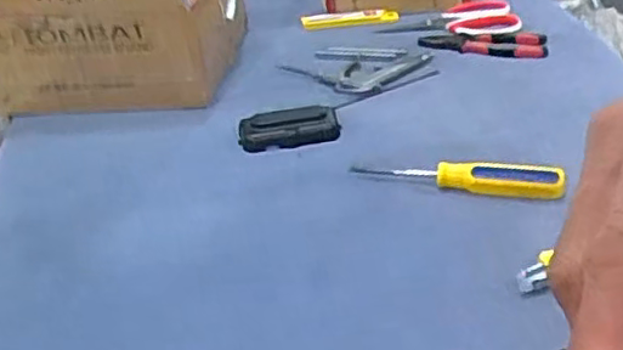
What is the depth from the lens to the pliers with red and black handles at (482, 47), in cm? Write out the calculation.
Opposite edges: (419, 46), (547, 46)
Actual size across the line of sight ~ 16.3 cm
Size in the image = 547 - 419 = 128 px
Focal length ~ 750 px
Depth = focal length * actual size / size in the image = 750 * 16.3 / 128 = 95.5 cm
